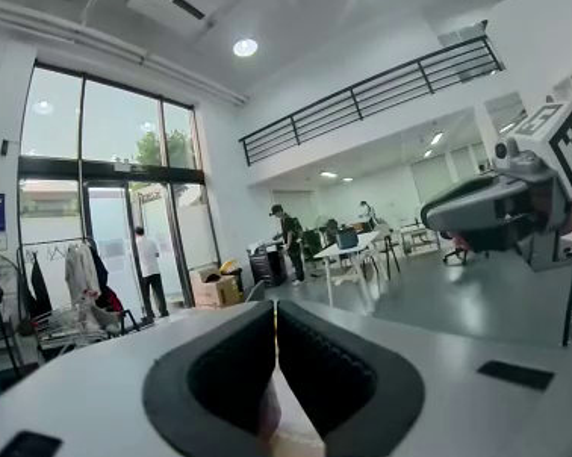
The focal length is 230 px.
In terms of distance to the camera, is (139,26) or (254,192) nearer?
(139,26)

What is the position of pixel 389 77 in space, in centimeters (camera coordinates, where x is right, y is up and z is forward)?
(223.6, 306.9, 392.9)

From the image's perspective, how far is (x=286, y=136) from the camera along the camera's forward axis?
16.907 ft

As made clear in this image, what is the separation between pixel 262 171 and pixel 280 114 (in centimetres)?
151.7

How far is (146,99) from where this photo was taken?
3.80 metres

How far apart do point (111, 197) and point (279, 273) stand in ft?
11.62

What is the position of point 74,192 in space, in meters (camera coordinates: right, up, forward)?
(-3.115, 0.410, 2.592)

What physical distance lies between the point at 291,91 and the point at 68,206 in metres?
5.15

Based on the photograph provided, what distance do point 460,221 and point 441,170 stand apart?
810.3 cm

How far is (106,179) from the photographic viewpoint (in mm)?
3024

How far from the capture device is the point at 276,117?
5.20 meters

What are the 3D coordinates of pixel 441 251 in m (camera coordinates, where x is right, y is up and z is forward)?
(2.944, -0.525, 3.979)

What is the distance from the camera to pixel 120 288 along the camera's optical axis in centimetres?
310.1

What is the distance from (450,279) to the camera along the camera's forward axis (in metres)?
2.73

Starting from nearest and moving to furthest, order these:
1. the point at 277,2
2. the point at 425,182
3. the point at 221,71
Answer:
1. the point at 277,2
2. the point at 221,71
3. the point at 425,182

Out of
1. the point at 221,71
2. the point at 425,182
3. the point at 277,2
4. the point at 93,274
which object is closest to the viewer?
the point at 93,274

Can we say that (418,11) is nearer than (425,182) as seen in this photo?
Yes

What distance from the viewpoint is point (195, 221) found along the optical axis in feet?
15.04

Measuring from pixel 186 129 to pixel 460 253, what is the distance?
19.761 feet

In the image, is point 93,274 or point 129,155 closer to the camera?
point 93,274

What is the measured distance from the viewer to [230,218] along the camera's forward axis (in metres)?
5.06

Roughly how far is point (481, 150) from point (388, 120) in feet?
15.34

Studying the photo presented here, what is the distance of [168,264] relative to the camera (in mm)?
3918
